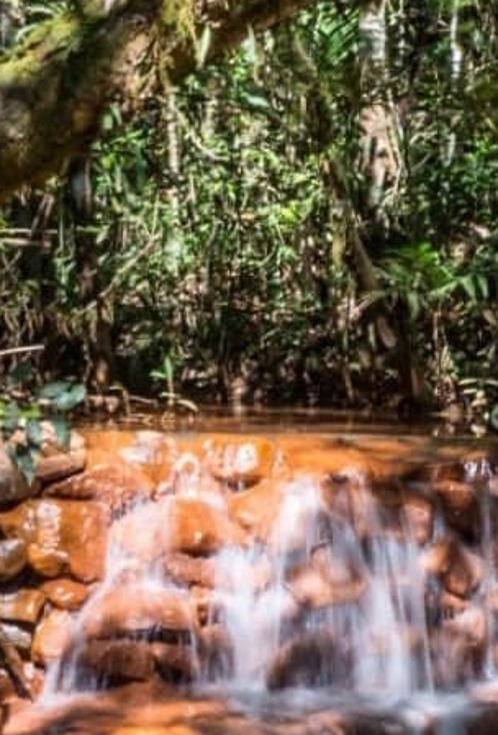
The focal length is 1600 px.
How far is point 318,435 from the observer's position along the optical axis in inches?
320

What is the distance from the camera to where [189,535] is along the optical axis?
6.96m

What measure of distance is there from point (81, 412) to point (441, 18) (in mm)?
3055

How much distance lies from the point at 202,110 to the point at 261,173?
896 mm

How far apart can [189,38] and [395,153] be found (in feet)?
25.1

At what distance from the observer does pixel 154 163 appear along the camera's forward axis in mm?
8155

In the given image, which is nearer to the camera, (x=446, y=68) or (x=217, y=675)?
(x=217, y=675)

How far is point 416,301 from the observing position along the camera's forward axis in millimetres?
9683

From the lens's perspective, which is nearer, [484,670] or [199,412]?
[484,670]

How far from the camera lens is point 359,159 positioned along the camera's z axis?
10.2 metres

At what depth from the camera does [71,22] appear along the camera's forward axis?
281 centimetres

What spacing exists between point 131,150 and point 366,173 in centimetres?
389

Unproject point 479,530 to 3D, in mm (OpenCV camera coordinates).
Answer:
(1050, 743, 7245)

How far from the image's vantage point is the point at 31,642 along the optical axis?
6.59 m

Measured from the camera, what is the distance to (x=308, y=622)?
686cm

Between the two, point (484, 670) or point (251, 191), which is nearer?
point (484, 670)

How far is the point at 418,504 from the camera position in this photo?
7184 millimetres

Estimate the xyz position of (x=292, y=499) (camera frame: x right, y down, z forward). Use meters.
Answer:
(0.20, 0.59, 7.13)

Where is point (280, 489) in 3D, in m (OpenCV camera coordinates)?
(0.14, 0.54, 7.14)

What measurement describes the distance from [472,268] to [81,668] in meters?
4.15

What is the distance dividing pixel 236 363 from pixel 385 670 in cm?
422
